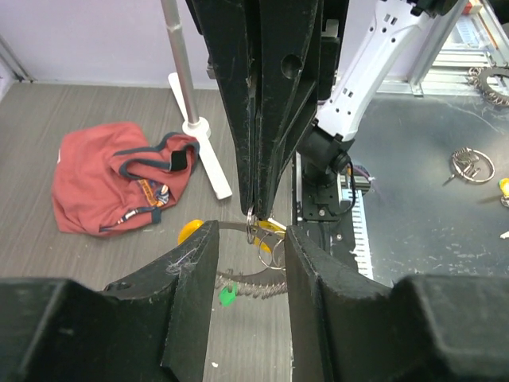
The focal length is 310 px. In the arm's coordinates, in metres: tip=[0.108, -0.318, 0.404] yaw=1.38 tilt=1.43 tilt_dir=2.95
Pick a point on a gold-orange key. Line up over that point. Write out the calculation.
Gold-orange key: at (271, 232)
Where the gripper would land: (259, 333)
Error right in the picture ≈ 0.012 m
Error up in the picture ≈ 0.008 m
Picture right, in the arm's axes = (cos(yaw), sin(yaw)) = (cos(1.38), sin(1.38)) = (0.190, 0.982)
Picture up, in the arm's axes = (-sin(yaw), cos(yaw)) = (-0.982, 0.190)
Move = error right × picture right + error up × picture up = 0.012 × (0.190, 0.982) + 0.008 × (-0.982, 0.190) = (-0.006, 0.013) m
Goal = tip + move = (0.108, -0.318) + (-0.006, 0.013) = (0.102, -0.305) m
Length of the move = √((-0.006)² + 0.013²) = 0.014 m
Already lined up (within 0.02 m)? 0.014 < 0.02, so yes
